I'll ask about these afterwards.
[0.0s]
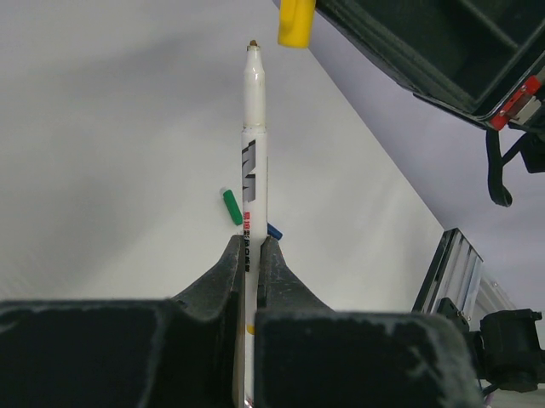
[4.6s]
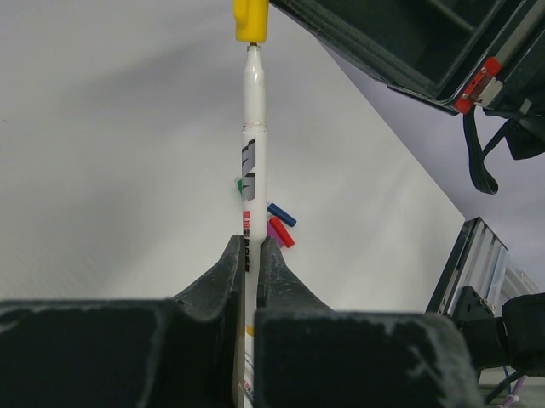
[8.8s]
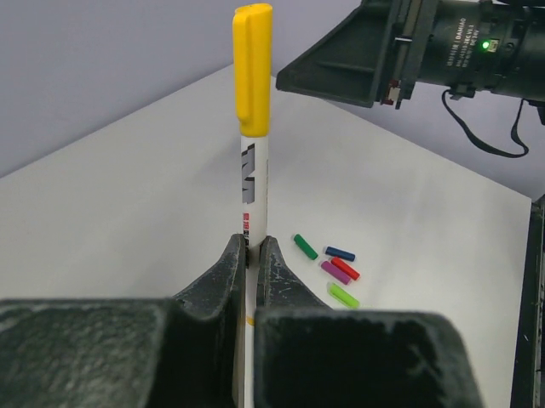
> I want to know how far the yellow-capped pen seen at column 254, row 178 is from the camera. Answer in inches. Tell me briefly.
Maybe 5.0 in.
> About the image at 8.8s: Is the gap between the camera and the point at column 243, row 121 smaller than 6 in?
yes
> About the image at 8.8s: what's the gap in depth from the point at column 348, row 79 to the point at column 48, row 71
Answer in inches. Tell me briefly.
Looks like 8.4 in.
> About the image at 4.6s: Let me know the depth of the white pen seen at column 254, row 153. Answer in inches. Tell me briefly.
I'd say 4.8 in.
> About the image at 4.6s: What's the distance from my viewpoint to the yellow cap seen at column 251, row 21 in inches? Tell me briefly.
I'd say 4.3 in.
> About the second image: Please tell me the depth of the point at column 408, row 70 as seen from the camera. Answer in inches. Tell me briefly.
4.7 in, roughly.
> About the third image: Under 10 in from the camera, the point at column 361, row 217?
no
